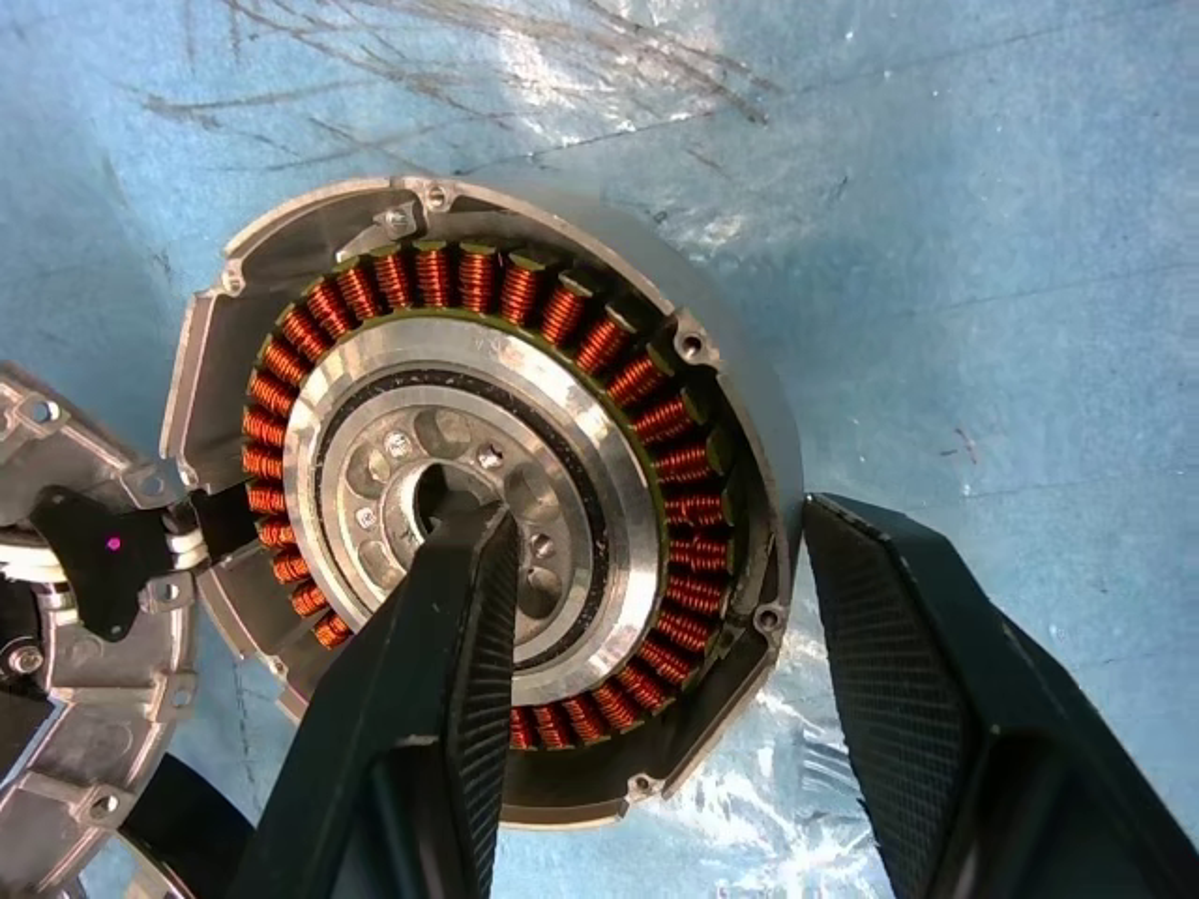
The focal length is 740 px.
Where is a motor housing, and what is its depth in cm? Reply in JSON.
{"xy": [467, 281], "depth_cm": 9.4}
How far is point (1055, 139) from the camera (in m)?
0.111
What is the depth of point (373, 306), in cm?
9.9
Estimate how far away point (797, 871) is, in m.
0.160
